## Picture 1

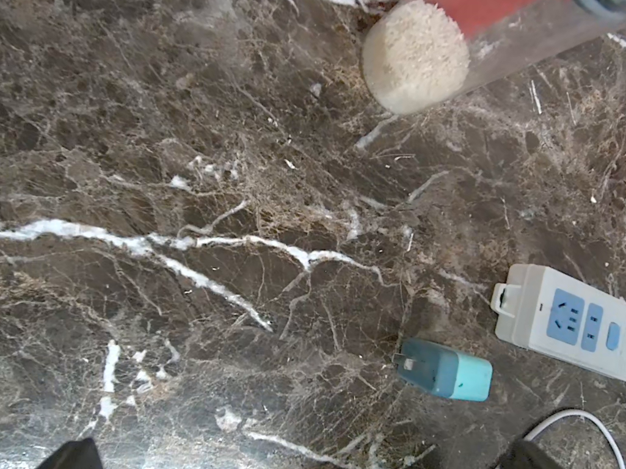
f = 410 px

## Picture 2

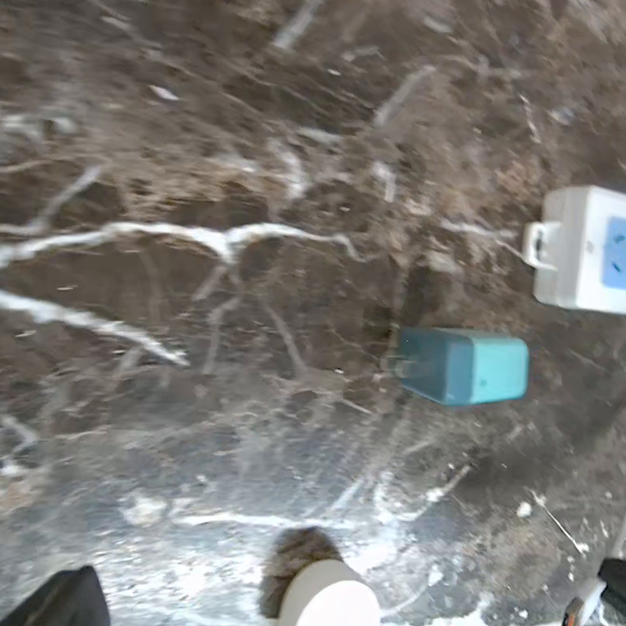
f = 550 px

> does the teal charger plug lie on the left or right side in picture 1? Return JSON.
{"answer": "right"}
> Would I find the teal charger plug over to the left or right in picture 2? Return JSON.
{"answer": "right"}
